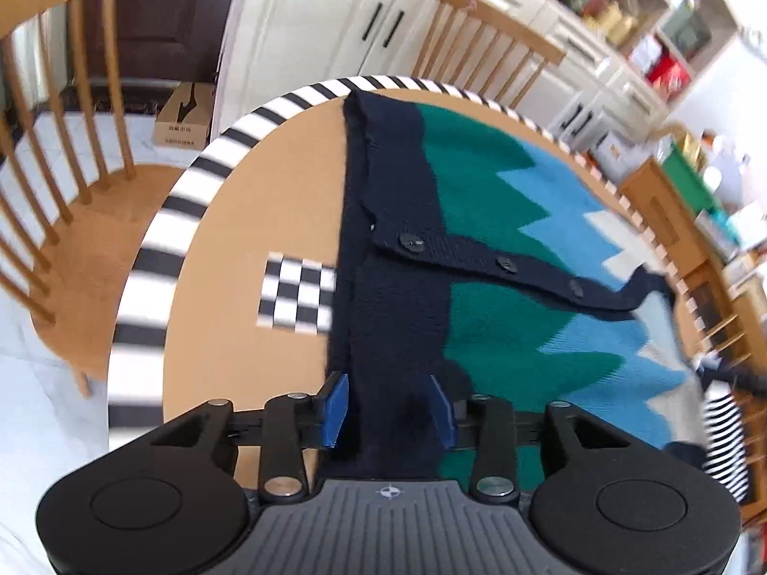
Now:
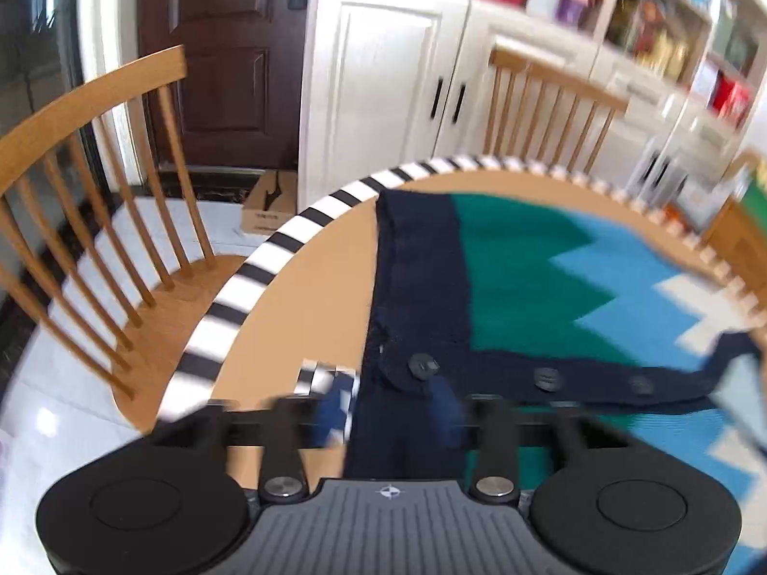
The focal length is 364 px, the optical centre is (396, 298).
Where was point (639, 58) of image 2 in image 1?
[584, 20]
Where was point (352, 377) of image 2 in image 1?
[319, 271]
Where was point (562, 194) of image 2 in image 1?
[500, 122]
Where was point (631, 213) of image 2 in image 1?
[560, 151]
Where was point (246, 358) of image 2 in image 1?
[208, 252]
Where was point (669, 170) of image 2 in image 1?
[591, 123]
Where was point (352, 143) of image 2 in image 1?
[278, 58]
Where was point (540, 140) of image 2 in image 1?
[469, 73]
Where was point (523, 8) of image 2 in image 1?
out of view
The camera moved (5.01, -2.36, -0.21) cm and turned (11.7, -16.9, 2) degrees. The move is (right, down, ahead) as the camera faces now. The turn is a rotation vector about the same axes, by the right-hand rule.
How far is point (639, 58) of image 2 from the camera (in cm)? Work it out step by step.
Match in image 1: (584, 20)
Lens distortion: too large to triangulate
Depth by eye: about 81.0 cm
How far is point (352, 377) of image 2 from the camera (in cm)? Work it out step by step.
Match in image 1: (319, 271)
Lens distortion: small
Without the rotation = (319, 271) rotated by (-11.7, 16.9, -2) degrees = (428, 347)
Parallax in x = 428 - 352 = 76 px
Pixels from centre = 428 - 396 = 32 px
Depth = (focal length * move right - pixels from centre * move ahead) / parallax = (364 * 5.01 - 32 * (-0.21)) / 76 = (1823.64 - (-6.72)) / 76 = 1830.36 / 76 = 24.1 cm
